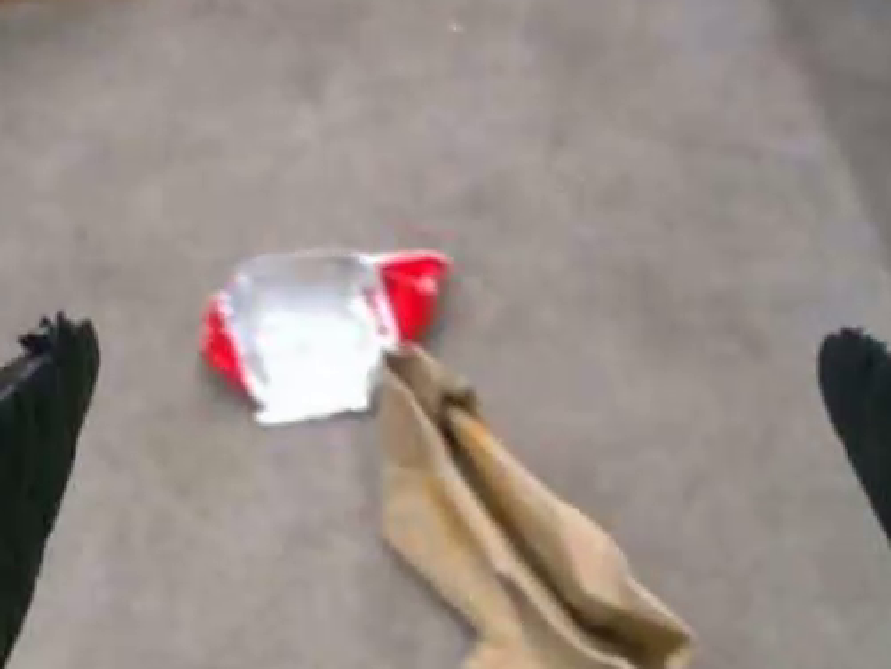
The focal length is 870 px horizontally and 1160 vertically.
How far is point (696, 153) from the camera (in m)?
0.636
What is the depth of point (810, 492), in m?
0.434
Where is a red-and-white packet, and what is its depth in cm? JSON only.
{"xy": [318, 329], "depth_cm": 52.2}
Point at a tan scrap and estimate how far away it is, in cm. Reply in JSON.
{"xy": [520, 568], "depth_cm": 38.7}
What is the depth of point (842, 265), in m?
0.536
